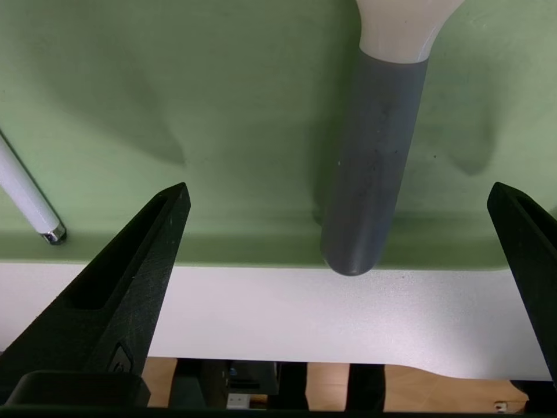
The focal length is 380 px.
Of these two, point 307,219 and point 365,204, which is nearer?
point 365,204

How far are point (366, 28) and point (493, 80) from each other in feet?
0.151

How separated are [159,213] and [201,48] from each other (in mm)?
50

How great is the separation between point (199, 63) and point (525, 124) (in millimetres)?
106

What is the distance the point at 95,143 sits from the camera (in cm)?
13.9

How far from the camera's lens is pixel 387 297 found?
191 mm

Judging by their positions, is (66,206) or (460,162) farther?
(66,206)

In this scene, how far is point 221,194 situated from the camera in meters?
0.151

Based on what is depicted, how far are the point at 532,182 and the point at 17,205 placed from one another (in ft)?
0.639

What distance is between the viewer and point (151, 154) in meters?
0.140

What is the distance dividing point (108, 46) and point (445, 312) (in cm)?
19.1

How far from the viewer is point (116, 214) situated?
163 mm

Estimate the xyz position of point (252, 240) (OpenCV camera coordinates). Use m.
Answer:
(-0.011, 0.013, 0.161)

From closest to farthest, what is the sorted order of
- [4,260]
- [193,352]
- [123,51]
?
[123,51] < [4,260] < [193,352]

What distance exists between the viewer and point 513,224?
0.347 ft

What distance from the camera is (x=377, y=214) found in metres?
0.122

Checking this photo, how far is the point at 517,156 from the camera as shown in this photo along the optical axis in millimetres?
127

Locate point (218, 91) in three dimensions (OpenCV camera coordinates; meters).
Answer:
(-0.019, -0.037, 0.121)

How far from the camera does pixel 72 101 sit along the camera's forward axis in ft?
0.420

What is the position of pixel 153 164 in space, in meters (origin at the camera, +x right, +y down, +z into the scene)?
(-0.046, -0.016, 0.144)

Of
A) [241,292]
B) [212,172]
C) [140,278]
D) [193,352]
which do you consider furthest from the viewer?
[193,352]

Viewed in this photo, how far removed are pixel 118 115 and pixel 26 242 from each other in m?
0.081
